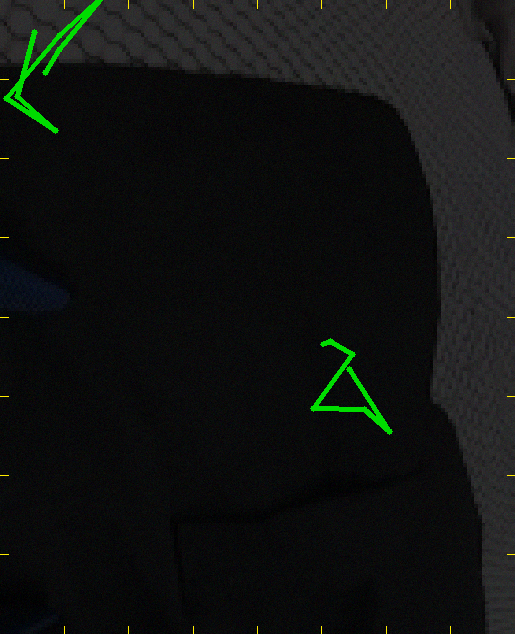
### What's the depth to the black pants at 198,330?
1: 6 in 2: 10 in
1

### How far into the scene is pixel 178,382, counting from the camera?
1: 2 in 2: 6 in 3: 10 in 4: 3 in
2

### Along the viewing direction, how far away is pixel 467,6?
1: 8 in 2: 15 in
2

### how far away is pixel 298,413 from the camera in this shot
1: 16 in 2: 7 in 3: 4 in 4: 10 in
2

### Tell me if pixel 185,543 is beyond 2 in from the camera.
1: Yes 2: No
1

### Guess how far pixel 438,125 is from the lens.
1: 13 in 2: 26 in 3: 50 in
1

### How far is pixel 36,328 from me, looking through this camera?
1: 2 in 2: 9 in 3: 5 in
3

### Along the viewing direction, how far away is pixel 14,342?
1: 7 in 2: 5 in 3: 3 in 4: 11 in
2

